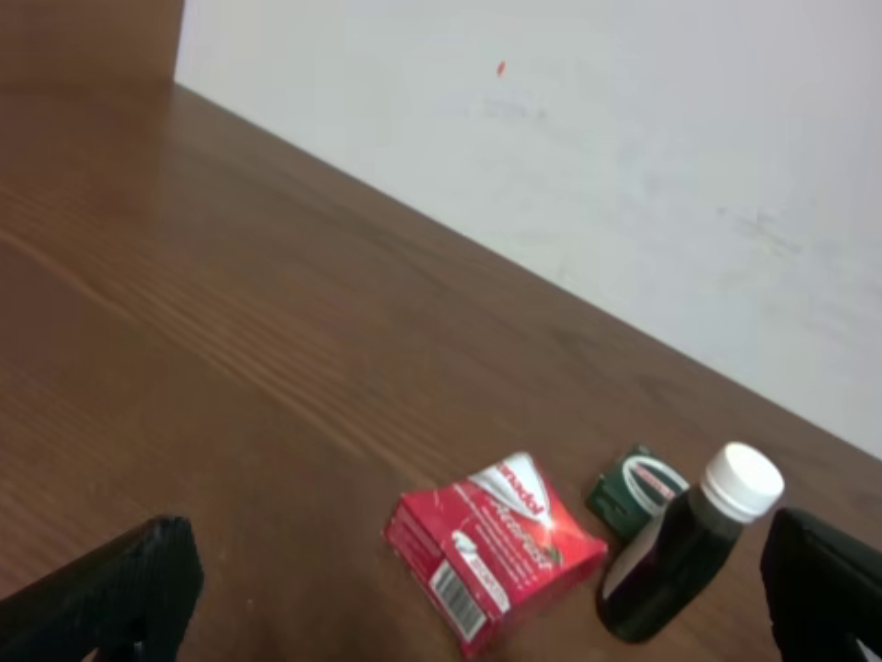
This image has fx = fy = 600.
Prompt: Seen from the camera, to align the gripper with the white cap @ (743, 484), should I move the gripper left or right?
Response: Right.

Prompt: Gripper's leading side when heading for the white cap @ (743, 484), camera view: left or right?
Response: Right.

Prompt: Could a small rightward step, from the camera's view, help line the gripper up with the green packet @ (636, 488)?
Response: Yes.

